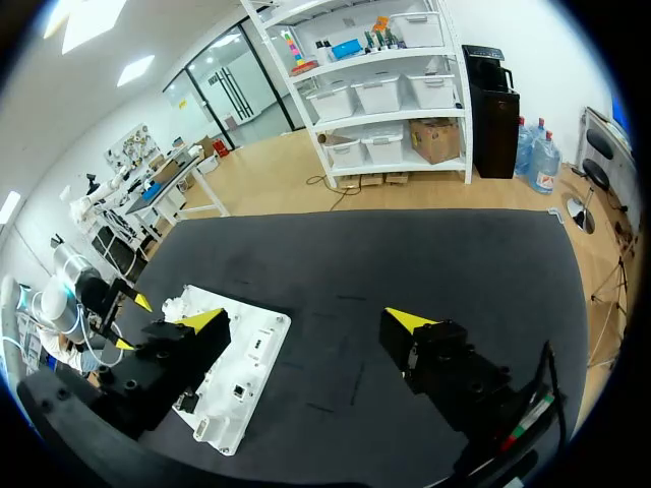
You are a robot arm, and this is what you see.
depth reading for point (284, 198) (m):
1.85
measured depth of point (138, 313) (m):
0.46
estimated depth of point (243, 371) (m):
0.26
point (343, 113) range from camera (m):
1.24
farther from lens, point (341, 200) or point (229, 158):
point (229, 158)
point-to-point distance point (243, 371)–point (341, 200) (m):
1.41
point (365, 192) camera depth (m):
1.52
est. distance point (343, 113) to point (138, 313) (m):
1.50
